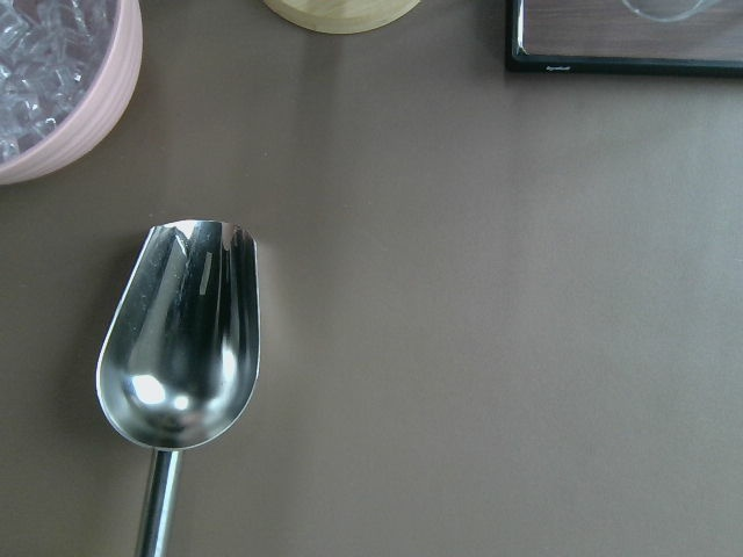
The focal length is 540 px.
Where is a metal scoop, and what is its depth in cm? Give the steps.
Location: (180, 348)
Edges: (99, 357), (242, 413)
Size in pixels = sqrt((242 - 99)**2 + (413 - 357)**2) = 154 px
Real size ~ 9.4 cm
Distance from the camera = focal length * real size / size in pixels = 540 * 9.4 / 154 = 33.0 cm
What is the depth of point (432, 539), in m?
0.359
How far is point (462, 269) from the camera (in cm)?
36.8
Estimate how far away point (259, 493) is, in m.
0.361
